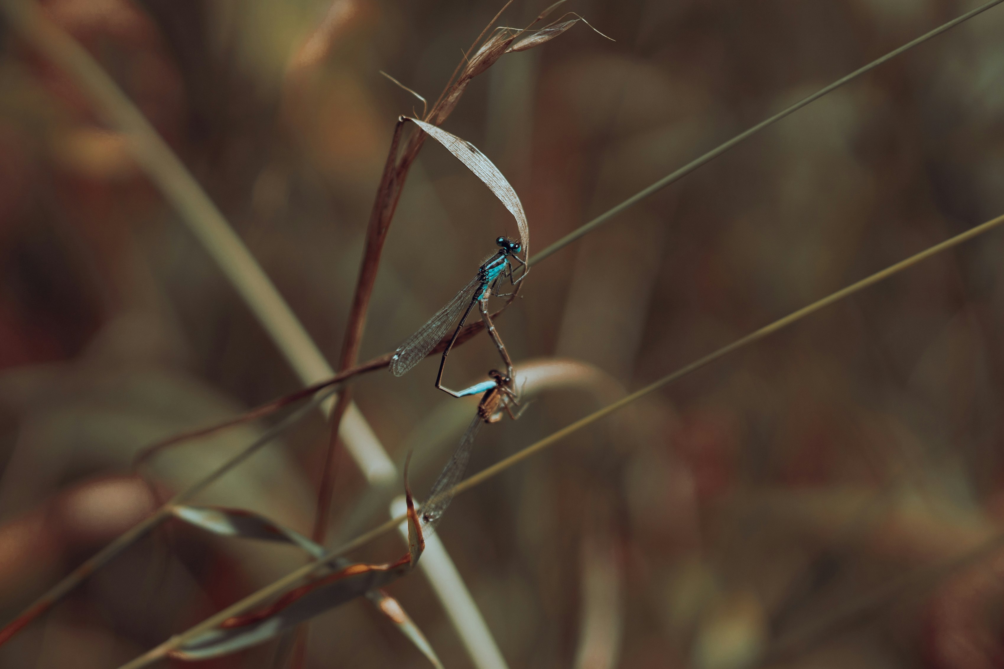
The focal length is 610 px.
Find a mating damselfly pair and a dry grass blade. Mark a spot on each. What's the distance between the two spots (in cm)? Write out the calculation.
Mating damselfly pair: at (489, 389), depth ≈ 8.6 cm
Dry grass blade: at (302, 394), depth ≈ 8.6 cm
Difference in the image plane ≈ 2.6 cm
Depth difference = 8.6 - 8.6 = 0.0 cm
Straight-line distance = sqrt(difference in the image plane^2 + depth difference^2) = sqrt(2.6^2 + 0.0^2) = 2.6 cm
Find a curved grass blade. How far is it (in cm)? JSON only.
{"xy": [291, 611], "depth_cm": 9.1}
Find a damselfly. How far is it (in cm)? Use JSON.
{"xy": [462, 453], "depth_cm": 9.1}
